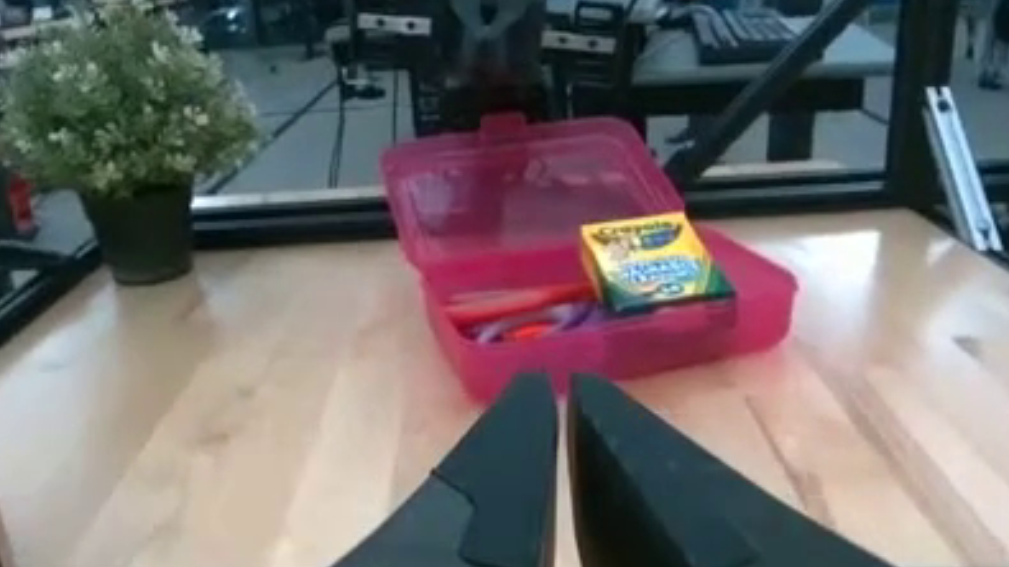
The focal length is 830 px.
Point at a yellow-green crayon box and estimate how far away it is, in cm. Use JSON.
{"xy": [647, 261], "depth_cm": 51.6}
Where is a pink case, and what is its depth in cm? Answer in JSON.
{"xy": [499, 187], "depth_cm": 64.9}
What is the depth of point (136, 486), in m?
0.414
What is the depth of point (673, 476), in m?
0.075
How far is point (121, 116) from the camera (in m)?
0.588
